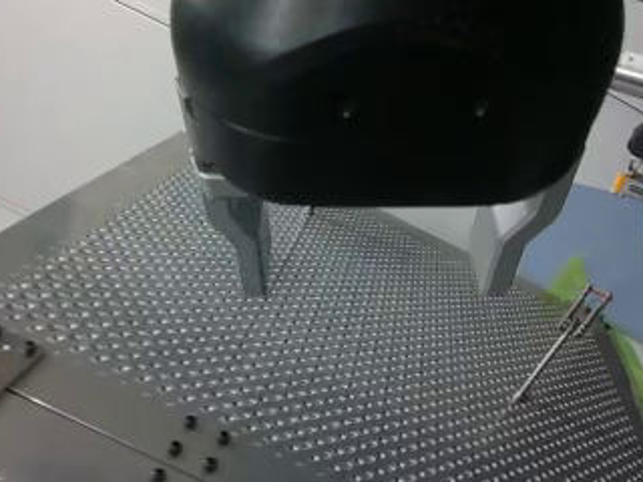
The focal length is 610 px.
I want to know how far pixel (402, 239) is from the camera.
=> Pixel (402, 239) is at a depth of 1.03 m.
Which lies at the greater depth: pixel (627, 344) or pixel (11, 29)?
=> Comparing pixel (627, 344) with pixel (11, 29), the object at greater depth is pixel (11, 29).
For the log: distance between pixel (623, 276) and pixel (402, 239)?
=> Pixel (623, 276) and pixel (402, 239) sit about 0.61 m from each other.
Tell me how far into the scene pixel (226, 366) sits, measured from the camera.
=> The depth of pixel (226, 366) is 0.57 m.
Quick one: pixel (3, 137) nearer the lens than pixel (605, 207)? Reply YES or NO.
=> NO
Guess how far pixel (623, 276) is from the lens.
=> In this image, the depth of pixel (623, 276) is roughly 1.34 m.
